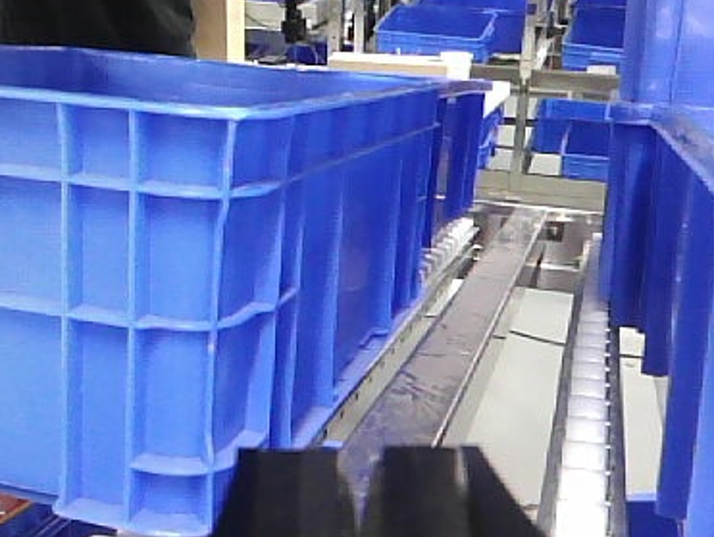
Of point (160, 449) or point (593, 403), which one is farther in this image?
point (593, 403)

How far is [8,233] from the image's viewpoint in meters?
0.340

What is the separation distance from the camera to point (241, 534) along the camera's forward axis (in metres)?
0.094

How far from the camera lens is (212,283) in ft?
1.109

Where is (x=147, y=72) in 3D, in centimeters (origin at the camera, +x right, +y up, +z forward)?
(-16.4, 15.4, 74.4)

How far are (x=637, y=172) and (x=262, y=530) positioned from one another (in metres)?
0.695

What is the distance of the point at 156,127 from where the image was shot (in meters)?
0.317

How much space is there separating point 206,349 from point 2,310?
0.251 ft

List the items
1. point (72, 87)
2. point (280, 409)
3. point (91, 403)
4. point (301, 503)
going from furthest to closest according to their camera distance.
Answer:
point (72, 87)
point (280, 409)
point (91, 403)
point (301, 503)

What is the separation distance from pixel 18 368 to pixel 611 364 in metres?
0.422

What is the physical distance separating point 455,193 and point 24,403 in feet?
2.222

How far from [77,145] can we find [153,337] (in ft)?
0.241

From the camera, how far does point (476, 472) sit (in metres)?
0.106

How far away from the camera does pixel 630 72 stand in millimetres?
706

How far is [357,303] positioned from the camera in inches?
21.34

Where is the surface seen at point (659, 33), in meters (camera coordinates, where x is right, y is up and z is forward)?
(0.212, 0.165, 0.671)

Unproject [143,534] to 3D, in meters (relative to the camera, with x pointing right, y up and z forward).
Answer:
(-0.079, -0.099, 0.357)

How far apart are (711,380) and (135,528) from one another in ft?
0.686

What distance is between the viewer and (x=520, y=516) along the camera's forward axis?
98mm

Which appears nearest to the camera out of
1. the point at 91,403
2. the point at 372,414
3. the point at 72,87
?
the point at 91,403

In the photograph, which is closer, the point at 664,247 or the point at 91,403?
the point at 91,403

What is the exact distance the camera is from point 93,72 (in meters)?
0.754

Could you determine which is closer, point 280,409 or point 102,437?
point 102,437
